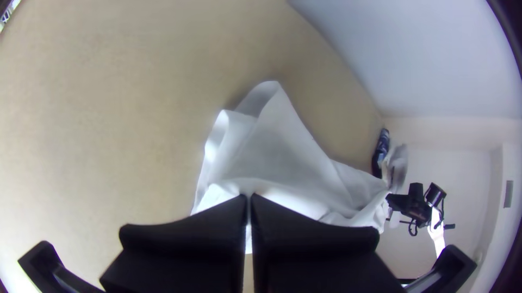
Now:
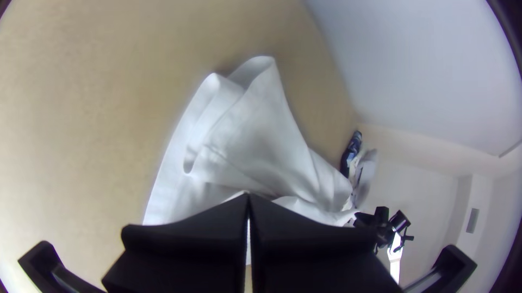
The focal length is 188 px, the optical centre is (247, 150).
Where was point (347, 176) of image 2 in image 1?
[379, 177]
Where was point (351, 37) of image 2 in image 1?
[357, 33]
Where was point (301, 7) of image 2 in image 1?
[298, 17]
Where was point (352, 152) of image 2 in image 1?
[381, 153]
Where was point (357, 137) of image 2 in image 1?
[384, 135]
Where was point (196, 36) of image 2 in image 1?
[196, 78]
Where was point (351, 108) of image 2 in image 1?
[373, 107]
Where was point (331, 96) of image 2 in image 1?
[350, 101]
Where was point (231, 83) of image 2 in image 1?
[241, 115]
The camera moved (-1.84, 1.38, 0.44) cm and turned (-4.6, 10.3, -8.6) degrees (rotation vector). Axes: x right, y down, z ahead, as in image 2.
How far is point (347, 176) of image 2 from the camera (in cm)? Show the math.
In image 1: (379, 177)
Lens distortion: too large to triangulate
Depth by eye ≈ 60.2 cm
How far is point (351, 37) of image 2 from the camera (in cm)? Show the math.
In image 1: (357, 33)
Lens distortion: too large to triangulate
Depth by eye ≈ 45.7 cm
